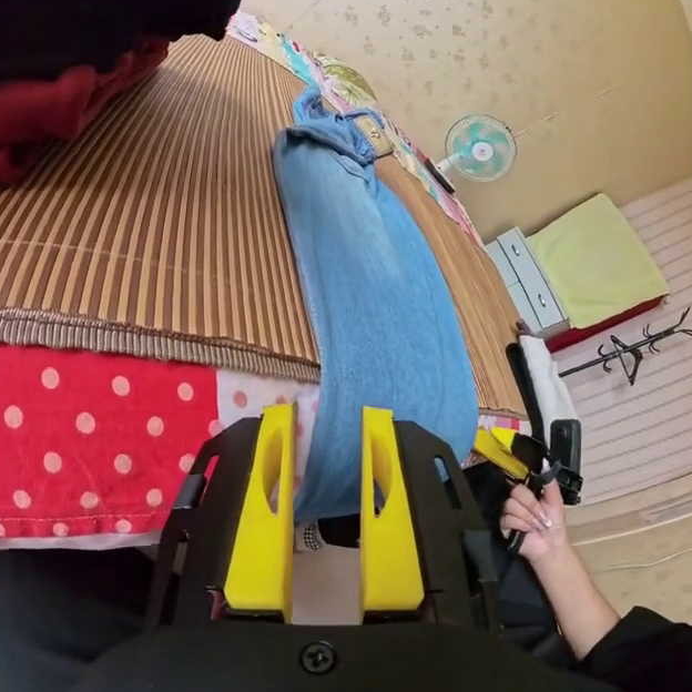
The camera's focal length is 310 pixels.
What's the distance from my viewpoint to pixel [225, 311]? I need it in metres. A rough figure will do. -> The depth is 0.20 m.
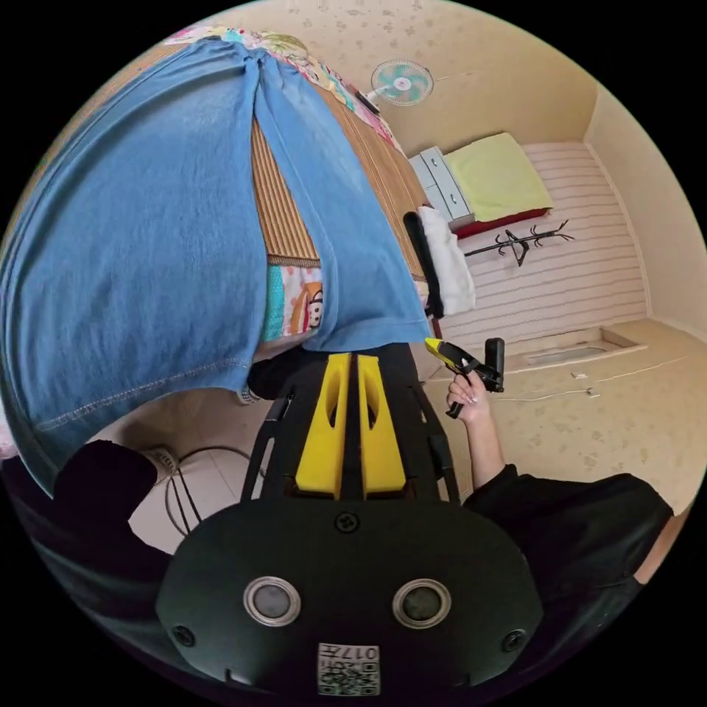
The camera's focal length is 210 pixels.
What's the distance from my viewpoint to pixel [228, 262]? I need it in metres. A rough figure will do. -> The depth is 0.15 m.
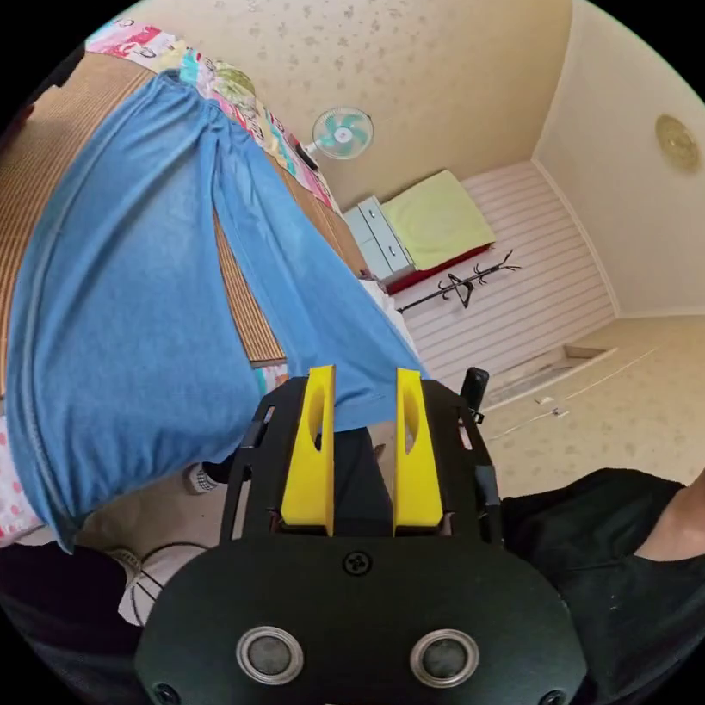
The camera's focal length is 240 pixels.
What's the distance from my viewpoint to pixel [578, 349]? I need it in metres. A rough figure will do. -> The depth is 2.02 m.
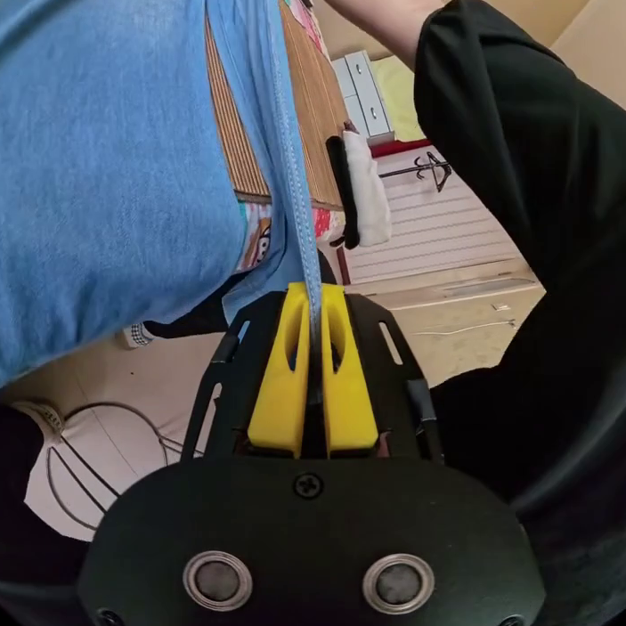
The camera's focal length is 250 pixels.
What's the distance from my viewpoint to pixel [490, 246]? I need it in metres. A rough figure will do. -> The depth is 2.46 m.
